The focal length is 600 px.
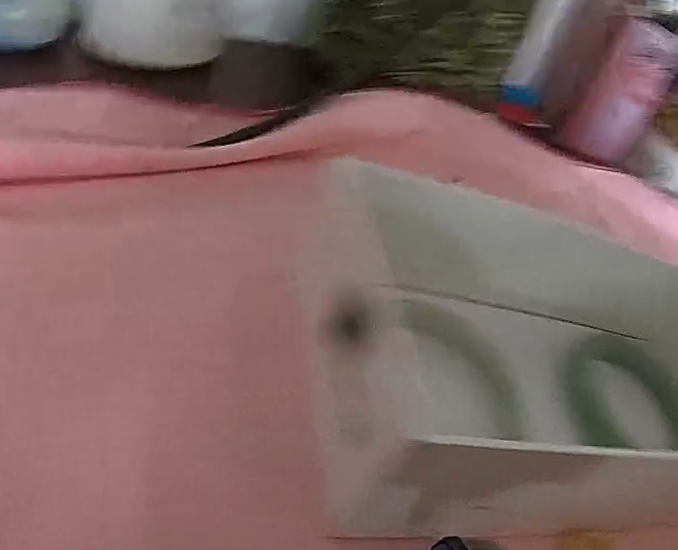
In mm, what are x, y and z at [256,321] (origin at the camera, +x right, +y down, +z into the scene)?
(-25, 14, 178)

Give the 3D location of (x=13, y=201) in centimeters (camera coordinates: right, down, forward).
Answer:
(-10.6, -2.8, 17.8)

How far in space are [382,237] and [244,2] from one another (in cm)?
22.7

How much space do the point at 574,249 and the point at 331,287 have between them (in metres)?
0.11

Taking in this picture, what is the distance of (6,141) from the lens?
177 mm

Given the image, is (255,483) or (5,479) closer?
(5,479)

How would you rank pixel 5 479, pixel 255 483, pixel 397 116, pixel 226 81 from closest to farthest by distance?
pixel 5 479
pixel 255 483
pixel 397 116
pixel 226 81

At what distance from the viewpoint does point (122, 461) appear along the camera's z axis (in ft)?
0.43

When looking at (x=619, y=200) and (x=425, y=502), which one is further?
(x=619, y=200)

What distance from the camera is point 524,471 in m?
0.13

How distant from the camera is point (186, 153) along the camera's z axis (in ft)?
0.69

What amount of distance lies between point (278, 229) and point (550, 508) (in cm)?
12.8

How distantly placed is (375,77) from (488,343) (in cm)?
17.1

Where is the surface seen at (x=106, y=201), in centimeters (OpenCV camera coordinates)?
(-7.7, -2.7, 19.2)

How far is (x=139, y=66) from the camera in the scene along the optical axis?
0.29 metres

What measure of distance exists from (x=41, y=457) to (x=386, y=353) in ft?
0.27

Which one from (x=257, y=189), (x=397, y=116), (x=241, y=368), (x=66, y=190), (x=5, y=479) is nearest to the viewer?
(x=5, y=479)

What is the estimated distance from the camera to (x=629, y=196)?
372 mm

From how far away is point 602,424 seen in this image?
20.4 centimetres

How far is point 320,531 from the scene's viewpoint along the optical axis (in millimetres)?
138

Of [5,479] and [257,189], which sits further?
[257,189]

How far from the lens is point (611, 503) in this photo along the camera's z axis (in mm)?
157
